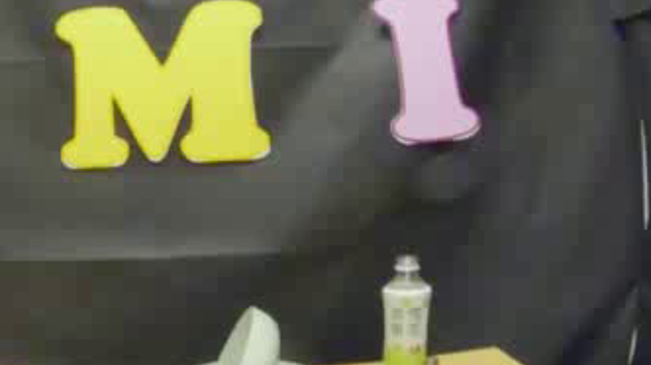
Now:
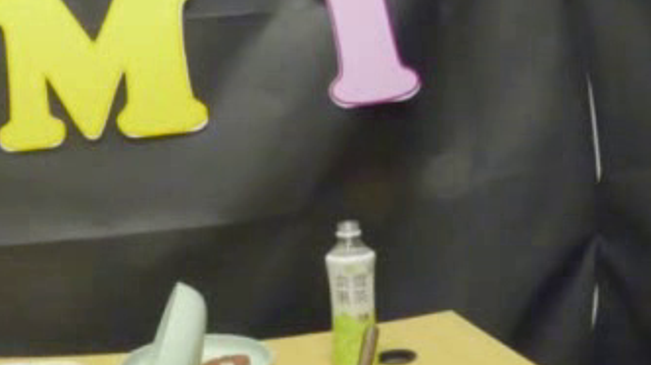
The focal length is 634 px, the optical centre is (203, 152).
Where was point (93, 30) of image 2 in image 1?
[162, 53]
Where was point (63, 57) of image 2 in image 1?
[131, 79]
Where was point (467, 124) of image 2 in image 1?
[523, 166]
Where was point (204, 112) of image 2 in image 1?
[267, 141]
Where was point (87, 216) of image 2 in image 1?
[146, 237]
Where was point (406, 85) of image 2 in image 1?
[466, 124]
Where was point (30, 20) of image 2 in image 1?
[100, 40]
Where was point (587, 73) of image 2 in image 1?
[639, 117]
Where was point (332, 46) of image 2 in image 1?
[396, 82]
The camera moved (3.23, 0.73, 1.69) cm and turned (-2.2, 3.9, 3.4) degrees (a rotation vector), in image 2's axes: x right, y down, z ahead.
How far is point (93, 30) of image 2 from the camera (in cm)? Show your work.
Same point in image 1: (162, 53)
Lens distortion: too large to triangulate
Depth ~ 98.5 cm
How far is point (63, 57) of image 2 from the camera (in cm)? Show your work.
Same point in image 1: (131, 79)
Lens distortion: too large to triangulate
Depth ~ 98.0 cm
